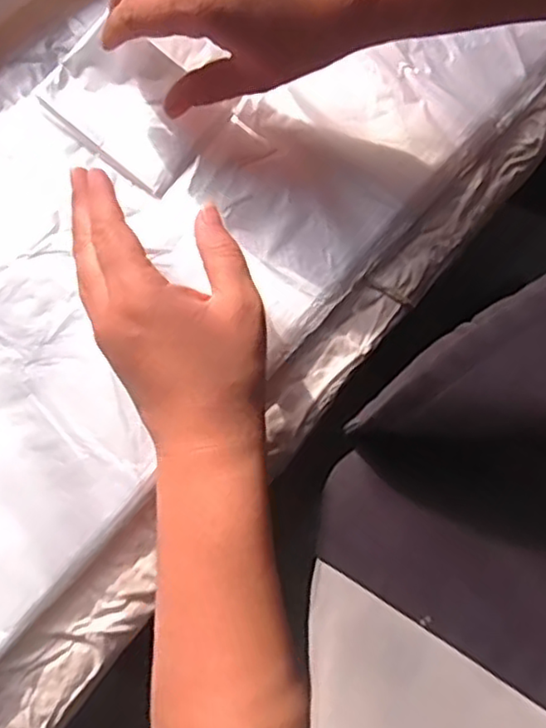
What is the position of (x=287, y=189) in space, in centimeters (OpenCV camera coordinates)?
(0.8, -9.4, 33.9)

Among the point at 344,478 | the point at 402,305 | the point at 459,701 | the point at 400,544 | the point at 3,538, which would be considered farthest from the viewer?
the point at 402,305

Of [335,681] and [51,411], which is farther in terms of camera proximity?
[51,411]

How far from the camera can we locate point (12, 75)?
328 mm

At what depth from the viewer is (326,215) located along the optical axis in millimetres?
338

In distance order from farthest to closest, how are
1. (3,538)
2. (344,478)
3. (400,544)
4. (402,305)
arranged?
(402,305) → (3,538) → (344,478) → (400,544)

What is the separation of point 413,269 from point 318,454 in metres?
0.182

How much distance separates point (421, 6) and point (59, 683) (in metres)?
0.350

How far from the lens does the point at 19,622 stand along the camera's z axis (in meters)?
0.322

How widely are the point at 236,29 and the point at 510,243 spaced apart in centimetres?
32.5

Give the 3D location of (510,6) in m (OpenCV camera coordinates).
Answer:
(0.097, -0.146, 0.254)

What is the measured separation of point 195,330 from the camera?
27.3 cm

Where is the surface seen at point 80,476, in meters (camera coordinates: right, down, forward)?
(-0.094, 0.052, 0.326)

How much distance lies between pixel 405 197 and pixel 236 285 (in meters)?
0.117

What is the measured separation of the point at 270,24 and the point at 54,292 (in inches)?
6.67

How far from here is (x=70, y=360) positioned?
0.327m

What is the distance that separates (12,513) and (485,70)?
0.337 meters

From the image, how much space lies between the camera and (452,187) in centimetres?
35.1

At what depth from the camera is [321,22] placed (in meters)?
0.256

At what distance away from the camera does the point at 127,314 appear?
0.269m

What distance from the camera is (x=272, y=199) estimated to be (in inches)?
13.37

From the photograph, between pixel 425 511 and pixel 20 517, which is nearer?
pixel 425 511

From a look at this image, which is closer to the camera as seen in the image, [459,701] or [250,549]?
[459,701]
